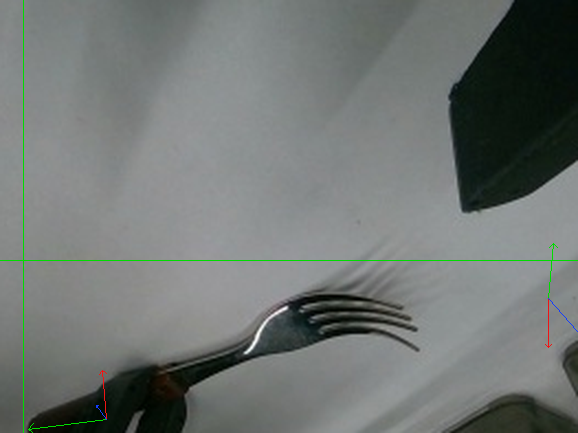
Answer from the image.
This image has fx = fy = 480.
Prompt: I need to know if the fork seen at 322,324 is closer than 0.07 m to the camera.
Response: no

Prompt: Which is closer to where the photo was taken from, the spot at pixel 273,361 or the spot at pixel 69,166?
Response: spot at pixel 69,166

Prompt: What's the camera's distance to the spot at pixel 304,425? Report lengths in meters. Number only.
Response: 0.225

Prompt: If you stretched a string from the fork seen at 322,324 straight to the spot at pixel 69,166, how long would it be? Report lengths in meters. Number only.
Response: 0.105

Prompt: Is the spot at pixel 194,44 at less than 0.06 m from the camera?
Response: no

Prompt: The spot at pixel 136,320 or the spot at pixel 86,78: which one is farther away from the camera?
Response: spot at pixel 136,320

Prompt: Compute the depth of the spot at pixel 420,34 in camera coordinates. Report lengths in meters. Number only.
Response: 0.120

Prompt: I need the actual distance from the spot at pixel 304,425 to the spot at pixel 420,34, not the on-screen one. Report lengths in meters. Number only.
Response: 0.180

